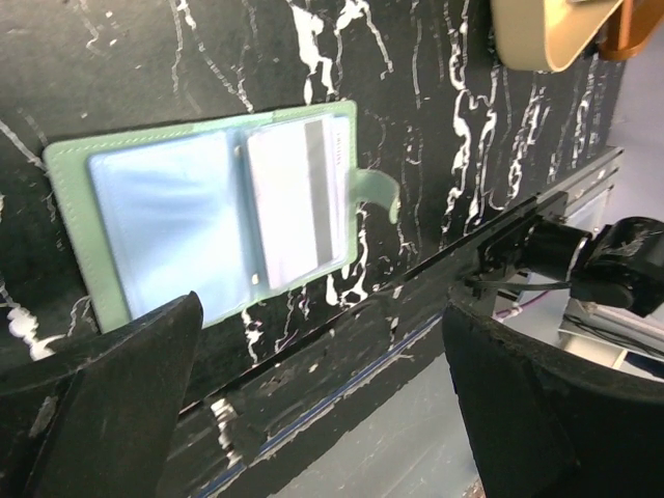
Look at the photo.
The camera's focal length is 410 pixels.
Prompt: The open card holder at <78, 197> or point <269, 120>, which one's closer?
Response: I'd say the open card holder at <78, 197>.

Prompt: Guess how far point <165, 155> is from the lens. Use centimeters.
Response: 17.1 cm, roughly.

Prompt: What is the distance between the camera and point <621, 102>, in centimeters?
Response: It's about 56.5 cm away.

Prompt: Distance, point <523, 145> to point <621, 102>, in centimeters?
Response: That's roughly 29.2 cm.

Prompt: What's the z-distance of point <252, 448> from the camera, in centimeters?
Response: About 28.1 cm from the camera.

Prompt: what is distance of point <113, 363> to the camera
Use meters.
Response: 0.088 m.

